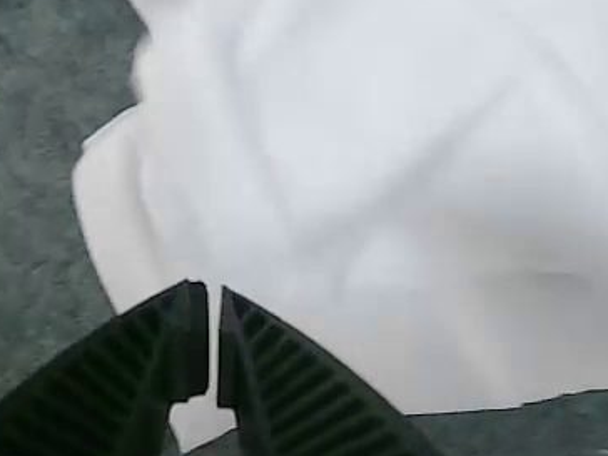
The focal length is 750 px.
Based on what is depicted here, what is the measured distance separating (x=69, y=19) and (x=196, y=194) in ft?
0.180

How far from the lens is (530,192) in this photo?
19.3cm

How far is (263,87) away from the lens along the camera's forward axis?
7.21 inches

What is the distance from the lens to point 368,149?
0.190 meters

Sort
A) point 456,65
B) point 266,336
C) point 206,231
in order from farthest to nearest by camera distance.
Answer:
point 206,231, point 456,65, point 266,336

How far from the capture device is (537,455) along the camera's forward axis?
24.1cm

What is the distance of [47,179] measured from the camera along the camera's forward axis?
0.661ft

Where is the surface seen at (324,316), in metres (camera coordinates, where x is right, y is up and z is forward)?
(0.006, -0.025, 0.218)

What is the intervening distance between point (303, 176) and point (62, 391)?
0.106m

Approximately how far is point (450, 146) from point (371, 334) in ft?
0.207

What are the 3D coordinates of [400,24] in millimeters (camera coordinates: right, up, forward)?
(22, 47, 173)

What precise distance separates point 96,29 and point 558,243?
12.9 centimetres

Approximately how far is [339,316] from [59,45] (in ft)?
0.349

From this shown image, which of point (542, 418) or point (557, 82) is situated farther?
point (542, 418)

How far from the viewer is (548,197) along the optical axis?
19.4cm

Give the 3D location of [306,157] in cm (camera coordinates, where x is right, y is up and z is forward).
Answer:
(0.1, 1.8, 19.2)

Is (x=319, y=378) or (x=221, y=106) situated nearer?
(x=319, y=378)

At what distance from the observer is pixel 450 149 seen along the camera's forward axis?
0.189 meters

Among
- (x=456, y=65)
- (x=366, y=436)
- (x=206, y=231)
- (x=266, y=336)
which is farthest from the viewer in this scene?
(x=206, y=231)

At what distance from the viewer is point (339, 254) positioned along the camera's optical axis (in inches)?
8.15

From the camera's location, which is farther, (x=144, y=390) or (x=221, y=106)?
(x=221, y=106)

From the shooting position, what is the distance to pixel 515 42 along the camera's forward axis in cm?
17.4
